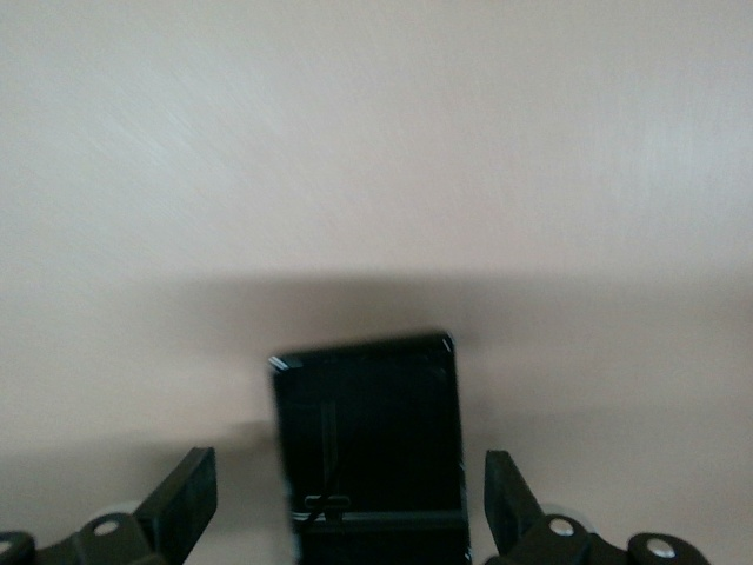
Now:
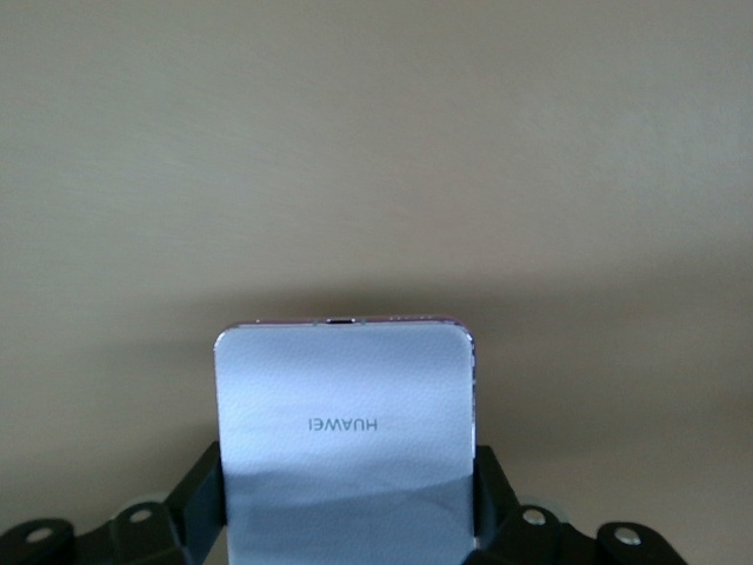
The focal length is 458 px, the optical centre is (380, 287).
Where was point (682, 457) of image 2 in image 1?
[634, 496]
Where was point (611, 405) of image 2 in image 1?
[541, 420]
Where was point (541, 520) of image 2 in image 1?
on the gripper
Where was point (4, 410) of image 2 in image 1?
out of view
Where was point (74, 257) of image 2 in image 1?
out of view
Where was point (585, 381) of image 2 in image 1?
[508, 385]
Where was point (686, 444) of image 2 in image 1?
[640, 479]
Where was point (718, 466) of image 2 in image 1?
[680, 512]
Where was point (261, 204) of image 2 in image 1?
[55, 96]
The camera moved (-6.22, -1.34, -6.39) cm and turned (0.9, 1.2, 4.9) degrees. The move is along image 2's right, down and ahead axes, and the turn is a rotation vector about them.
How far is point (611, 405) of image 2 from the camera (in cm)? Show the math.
Match in image 1: (541, 420)
Lens distortion: small
Without the rotation = (541, 420) rotated by (-0.9, -1.2, -4.9) degrees = (542, 413)
Disparity in x = 542 − 611 = -69 px
Pixels from centre = 542 − 380 = 162 px
Depth = (focal length × move right − pixels from centre × move ahead) ÷ disparity = (458 × (-6.22) − 162 × (-6.39)) ÷ (-69) = (-2848.76 − (-1035.18)) ÷ (-69) = -1813.58 ÷ (-69) = 26.3 cm
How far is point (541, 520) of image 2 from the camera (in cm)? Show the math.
Match in image 1: it moves with the camera, so can't triangulate
Depth ≈ 10.6 cm
